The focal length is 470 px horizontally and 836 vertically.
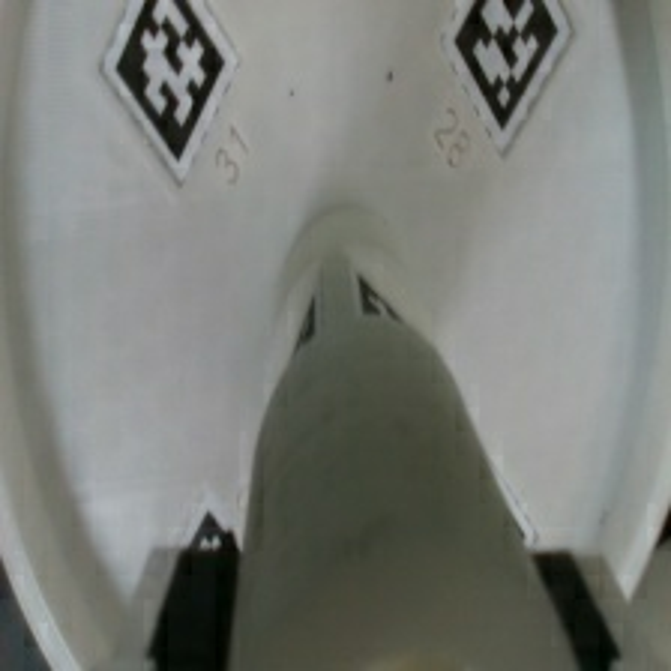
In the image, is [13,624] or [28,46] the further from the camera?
[13,624]

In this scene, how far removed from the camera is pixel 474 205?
139 mm

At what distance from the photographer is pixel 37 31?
11.8cm

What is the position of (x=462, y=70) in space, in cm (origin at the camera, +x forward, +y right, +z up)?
(13.2, 3.4, 4.1)

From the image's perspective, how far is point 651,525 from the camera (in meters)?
0.147

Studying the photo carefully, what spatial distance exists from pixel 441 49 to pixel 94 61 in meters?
0.091

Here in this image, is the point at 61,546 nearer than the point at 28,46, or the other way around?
the point at 28,46

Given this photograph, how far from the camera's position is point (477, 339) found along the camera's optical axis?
0.147m

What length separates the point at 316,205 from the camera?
0.440 feet

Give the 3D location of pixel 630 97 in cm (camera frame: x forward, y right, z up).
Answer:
(13.5, 8.3, 3.7)

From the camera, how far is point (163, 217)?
0.130 metres

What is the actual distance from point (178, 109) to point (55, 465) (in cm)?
6.9

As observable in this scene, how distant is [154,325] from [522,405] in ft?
0.373

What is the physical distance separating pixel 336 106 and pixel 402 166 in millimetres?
21

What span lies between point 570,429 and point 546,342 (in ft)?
0.066

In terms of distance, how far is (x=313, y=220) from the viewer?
0.443 ft

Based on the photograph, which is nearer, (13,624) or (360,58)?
(360,58)

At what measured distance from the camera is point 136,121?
125mm

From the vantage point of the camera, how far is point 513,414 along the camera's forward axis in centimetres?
15.2

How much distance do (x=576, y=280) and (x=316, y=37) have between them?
0.291 ft

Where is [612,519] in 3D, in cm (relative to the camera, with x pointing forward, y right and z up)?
(15.4, 8.8, -3.5)
